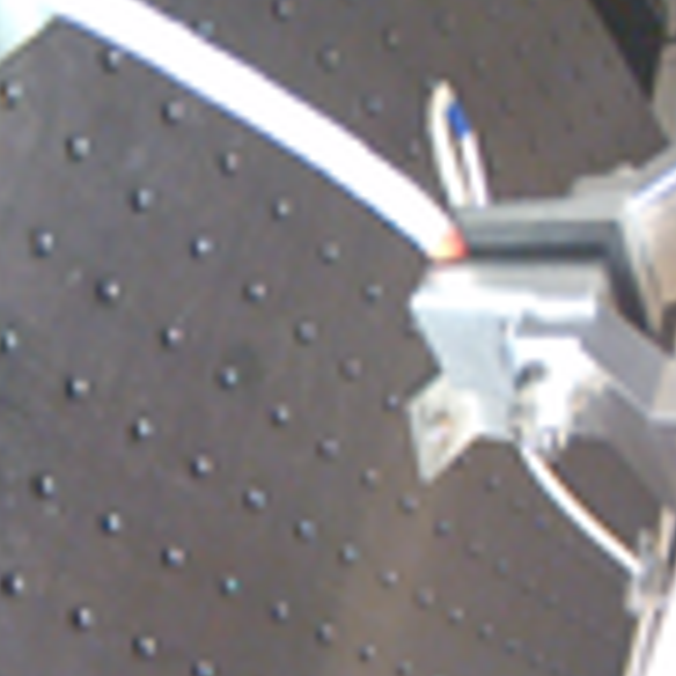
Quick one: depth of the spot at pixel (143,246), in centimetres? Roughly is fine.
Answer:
24 centimetres.
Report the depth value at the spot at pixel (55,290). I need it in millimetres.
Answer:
226 millimetres.
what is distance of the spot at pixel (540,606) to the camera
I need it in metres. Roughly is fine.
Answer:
0.40 metres.
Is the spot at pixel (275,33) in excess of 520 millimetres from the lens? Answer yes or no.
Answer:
No.
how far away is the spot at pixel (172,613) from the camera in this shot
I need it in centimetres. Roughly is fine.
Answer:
26 centimetres.
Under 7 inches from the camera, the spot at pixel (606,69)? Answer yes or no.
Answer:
No.
